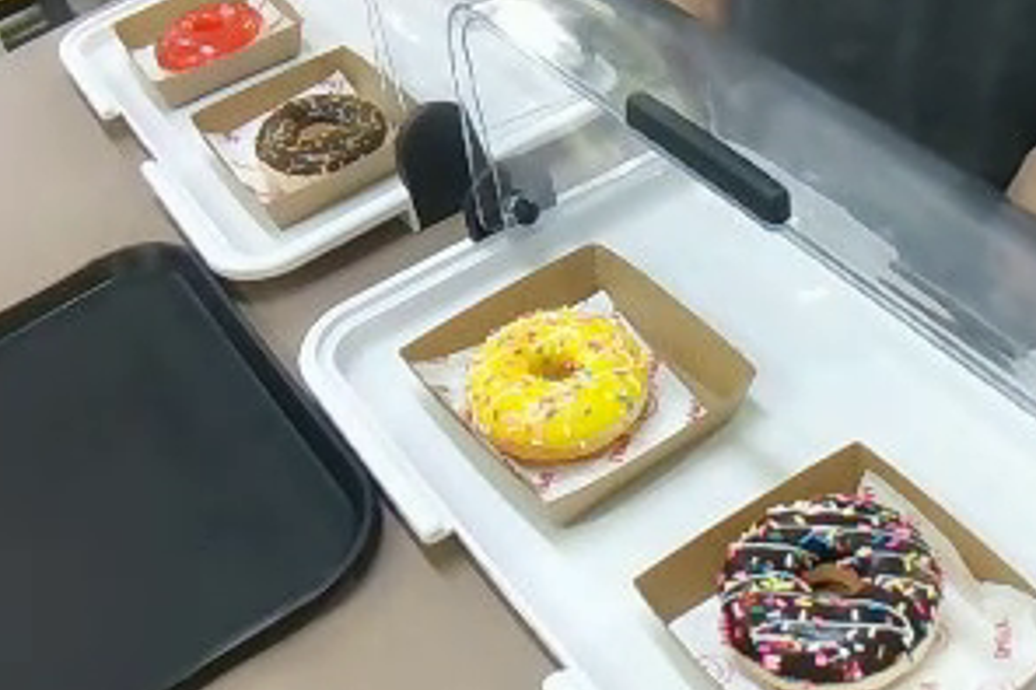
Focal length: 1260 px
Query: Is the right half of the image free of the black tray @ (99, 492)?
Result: yes
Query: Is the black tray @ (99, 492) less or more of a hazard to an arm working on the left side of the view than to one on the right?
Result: more
